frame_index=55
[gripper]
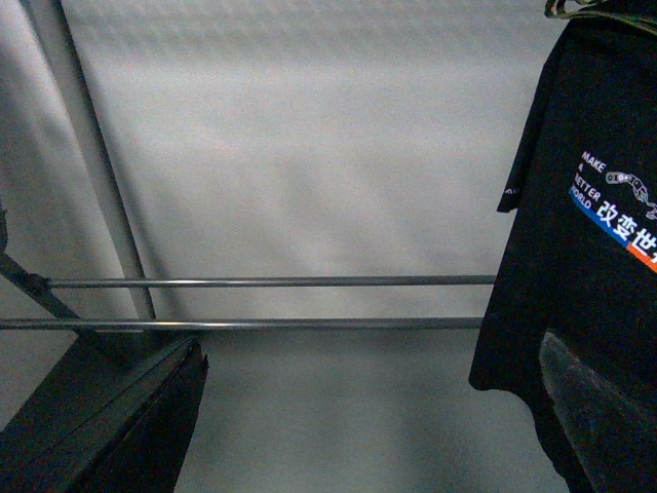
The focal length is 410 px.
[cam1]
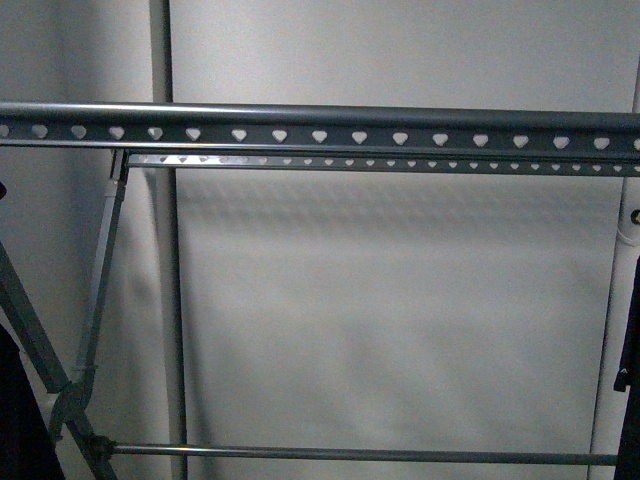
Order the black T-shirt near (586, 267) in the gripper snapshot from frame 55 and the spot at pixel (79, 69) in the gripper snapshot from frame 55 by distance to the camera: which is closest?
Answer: The black T-shirt near (586, 267) in the gripper snapshot from frame 55
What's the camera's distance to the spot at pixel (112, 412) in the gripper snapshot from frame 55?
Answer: 6.9 centimeters
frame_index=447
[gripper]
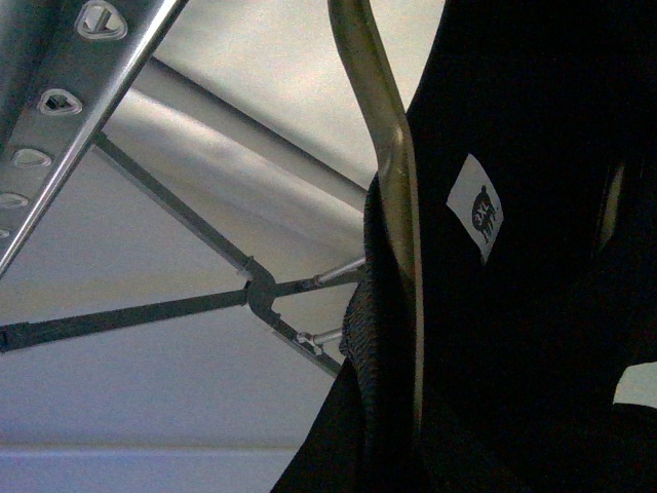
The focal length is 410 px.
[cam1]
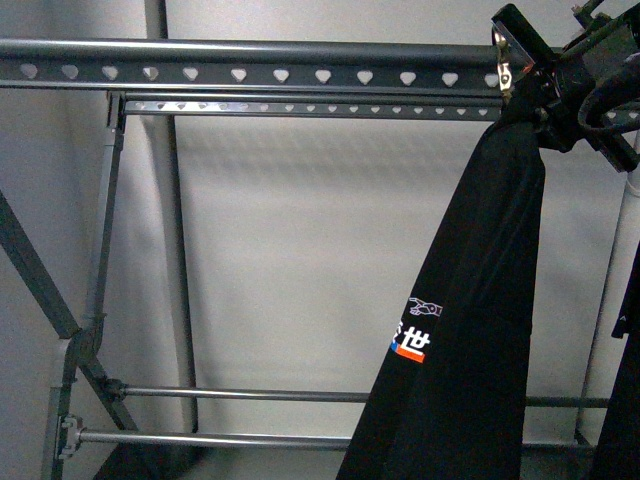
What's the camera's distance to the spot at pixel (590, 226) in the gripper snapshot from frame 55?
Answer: 60.6 centimeters
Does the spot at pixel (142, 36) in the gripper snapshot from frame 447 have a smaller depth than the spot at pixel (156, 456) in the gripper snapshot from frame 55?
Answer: No
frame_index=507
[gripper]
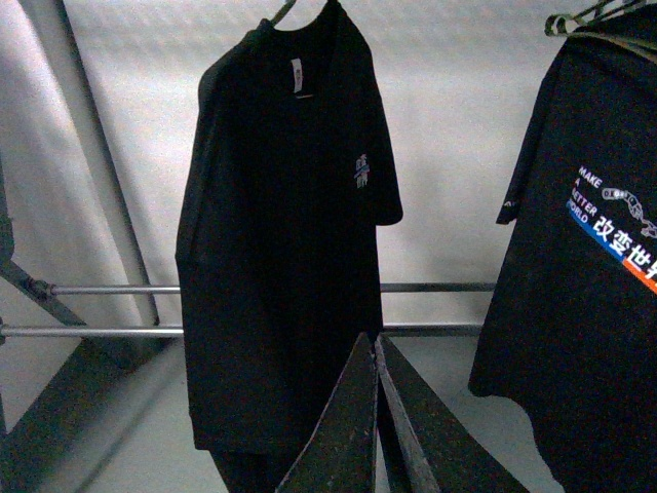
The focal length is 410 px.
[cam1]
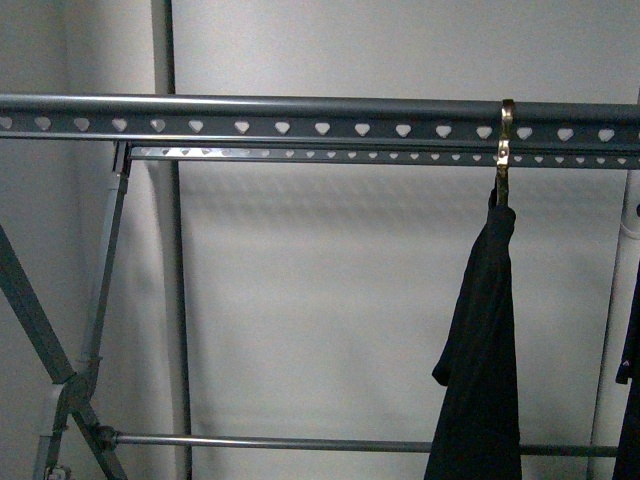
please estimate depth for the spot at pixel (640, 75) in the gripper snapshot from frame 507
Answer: 50.3 centimeters
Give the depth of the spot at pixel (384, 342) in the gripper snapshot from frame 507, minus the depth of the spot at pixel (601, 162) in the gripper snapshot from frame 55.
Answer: -48.7 centimeters
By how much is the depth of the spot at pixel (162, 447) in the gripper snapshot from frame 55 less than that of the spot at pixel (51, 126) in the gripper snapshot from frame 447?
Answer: 12.1 centimeters
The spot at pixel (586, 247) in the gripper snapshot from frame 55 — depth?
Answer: 62.0 centimeters
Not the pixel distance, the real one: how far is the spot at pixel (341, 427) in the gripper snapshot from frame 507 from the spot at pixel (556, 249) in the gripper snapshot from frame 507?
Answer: 72.7 centimeters
